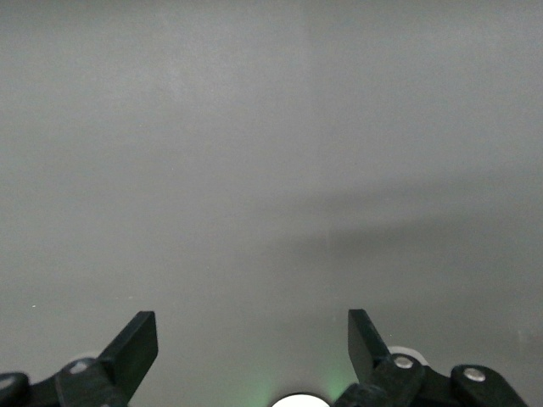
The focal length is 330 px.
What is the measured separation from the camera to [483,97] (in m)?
0.522

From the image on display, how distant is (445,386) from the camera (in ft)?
0.330

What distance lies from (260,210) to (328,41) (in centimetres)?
29.0

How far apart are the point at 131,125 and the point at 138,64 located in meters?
0.096

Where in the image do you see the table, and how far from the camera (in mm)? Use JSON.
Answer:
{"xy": [252, 340], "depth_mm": 639}

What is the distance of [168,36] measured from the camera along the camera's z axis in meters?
0.502

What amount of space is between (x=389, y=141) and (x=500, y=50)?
8.33 inches

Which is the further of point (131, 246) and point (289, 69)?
point (131, 246)

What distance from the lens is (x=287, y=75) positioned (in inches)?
20.26

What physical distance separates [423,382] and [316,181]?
0.470 m

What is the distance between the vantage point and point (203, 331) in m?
0.636

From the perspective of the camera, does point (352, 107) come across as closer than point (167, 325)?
Yes

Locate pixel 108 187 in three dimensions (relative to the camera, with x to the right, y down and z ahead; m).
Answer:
(-0.286, -0.033, 0.564)

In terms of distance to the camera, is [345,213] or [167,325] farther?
[167,325]

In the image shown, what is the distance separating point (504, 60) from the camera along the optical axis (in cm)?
50.7

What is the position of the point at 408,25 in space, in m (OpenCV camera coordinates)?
(0.204, -0.276, 0.495)

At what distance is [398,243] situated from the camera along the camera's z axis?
586 millimetres

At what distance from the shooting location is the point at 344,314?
623 millimetres
